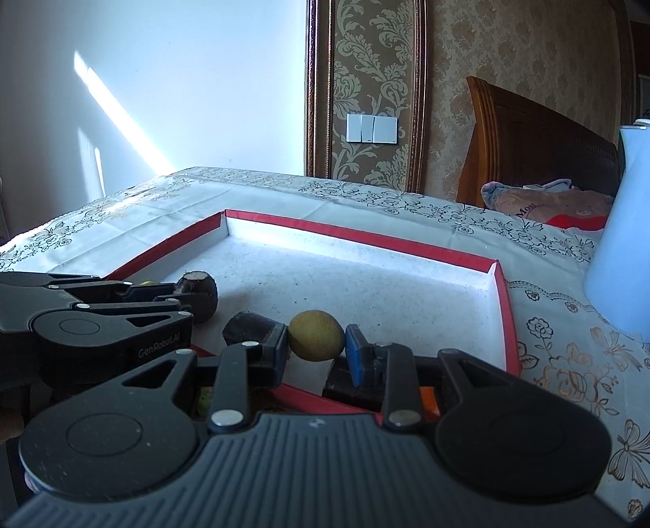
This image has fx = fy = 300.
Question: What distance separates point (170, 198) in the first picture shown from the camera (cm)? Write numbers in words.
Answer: Fifty-three centimetres.

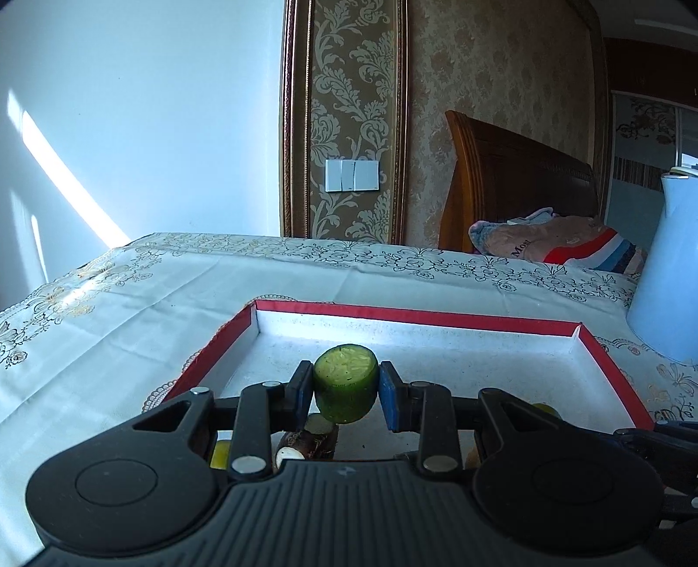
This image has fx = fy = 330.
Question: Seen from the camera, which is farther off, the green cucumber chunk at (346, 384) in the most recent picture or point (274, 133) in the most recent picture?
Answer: Point (274, 133) in the most recent picture.

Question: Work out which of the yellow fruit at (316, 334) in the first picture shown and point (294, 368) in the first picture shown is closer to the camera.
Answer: The yellow fruit at (316, 334) in the first picture shown.

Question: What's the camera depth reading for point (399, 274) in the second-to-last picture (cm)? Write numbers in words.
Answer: Twenty-nine centimetres.

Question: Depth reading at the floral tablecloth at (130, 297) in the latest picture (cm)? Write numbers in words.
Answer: Thirty-six centimetres.

